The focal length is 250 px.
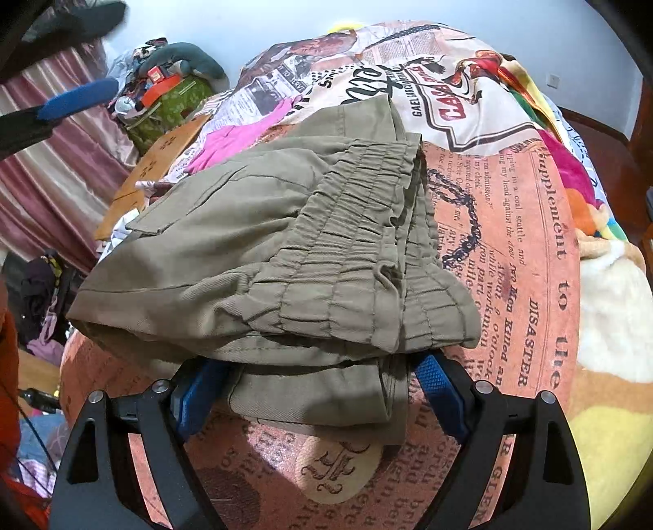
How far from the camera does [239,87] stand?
23.28 inches

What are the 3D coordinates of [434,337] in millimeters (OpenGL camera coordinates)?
(43, -25, -85)

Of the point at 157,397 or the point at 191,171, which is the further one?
the point at 191,171

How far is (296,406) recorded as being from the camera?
87 millimetres

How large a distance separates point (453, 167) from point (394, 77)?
19.7 centimetres

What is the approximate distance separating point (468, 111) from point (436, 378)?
0.343 m

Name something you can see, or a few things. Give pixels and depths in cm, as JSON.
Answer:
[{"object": "green-brown pants", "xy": [260, 252], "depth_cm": 10.8}, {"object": "bed", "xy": [525, 261], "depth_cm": 15.3}]

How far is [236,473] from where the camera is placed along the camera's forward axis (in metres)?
0.073

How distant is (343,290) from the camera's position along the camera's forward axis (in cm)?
8.7

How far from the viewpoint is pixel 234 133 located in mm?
480

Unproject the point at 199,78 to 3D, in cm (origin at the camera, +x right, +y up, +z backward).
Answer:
(-81.9, 131.7, -120.3)

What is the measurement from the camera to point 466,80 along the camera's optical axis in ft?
0.863

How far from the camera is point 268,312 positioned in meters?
0.085

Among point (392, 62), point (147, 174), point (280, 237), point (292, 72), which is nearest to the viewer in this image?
point (280, 237)

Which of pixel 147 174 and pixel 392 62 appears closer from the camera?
pixel 392 62

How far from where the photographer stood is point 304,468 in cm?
7.6

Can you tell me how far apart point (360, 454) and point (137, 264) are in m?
0.128
